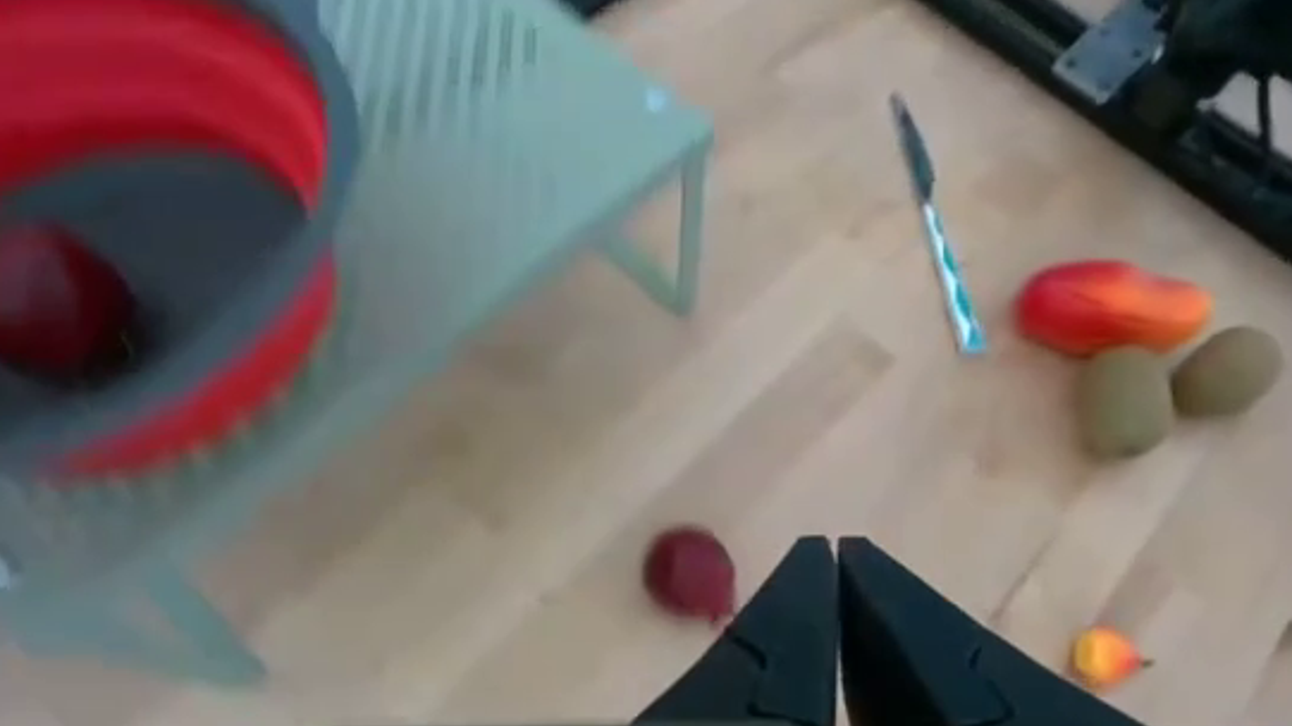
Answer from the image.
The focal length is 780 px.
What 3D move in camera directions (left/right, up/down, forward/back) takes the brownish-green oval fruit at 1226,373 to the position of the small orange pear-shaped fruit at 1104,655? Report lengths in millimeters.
left: 107 millimeters / down: 158 millimeters / back: 65 millimeters

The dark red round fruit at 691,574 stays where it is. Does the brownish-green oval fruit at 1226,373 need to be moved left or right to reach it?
left

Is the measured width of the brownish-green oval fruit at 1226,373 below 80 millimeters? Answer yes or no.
yes

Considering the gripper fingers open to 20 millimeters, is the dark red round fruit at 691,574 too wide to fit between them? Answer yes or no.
yes

